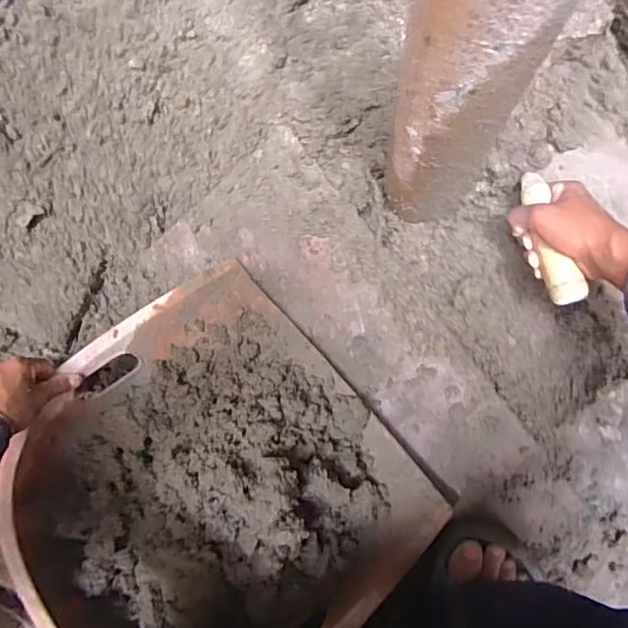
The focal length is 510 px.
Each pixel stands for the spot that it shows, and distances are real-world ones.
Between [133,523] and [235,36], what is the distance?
58.2 cm

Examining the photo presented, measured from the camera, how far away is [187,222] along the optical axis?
627 mm

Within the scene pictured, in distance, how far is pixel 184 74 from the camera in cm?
65.3

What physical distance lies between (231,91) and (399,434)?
457mm

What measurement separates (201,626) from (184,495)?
151 mm

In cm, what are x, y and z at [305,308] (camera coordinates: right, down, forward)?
(-1.0, -0.5, 61.1)

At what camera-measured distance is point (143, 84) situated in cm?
66.2

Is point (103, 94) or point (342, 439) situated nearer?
point (342, 439)

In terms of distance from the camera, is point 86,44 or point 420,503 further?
point 86,44

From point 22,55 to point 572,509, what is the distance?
0.867 meters

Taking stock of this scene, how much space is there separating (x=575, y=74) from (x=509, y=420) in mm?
376

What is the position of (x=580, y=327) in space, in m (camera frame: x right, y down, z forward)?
(0.295, 0.016, 0.558)

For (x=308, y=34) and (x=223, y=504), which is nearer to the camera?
(x=223, y=504)

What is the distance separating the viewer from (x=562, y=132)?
528mm

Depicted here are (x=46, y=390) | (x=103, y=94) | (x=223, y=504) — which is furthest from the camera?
(x=103, y=94)

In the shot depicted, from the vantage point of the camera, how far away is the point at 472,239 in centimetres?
58.6

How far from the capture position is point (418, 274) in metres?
0.576

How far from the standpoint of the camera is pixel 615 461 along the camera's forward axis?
53.4cm

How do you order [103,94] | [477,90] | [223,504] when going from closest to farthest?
[477,90]
[223,504]
[103,94]

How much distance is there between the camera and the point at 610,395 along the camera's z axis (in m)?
0.533

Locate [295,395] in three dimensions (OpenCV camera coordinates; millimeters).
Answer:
(-20, 91, 563)

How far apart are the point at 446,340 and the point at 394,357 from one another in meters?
0.063

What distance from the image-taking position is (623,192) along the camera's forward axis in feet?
1.760
